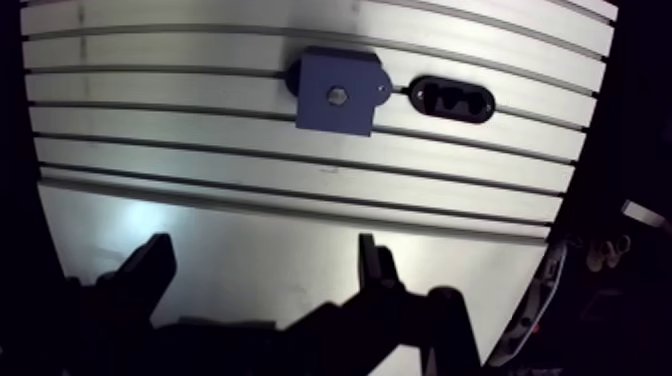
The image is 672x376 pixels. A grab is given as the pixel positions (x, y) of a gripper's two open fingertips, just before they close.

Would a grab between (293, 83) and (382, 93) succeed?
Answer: Yes

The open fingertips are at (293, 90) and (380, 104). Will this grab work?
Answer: Yes

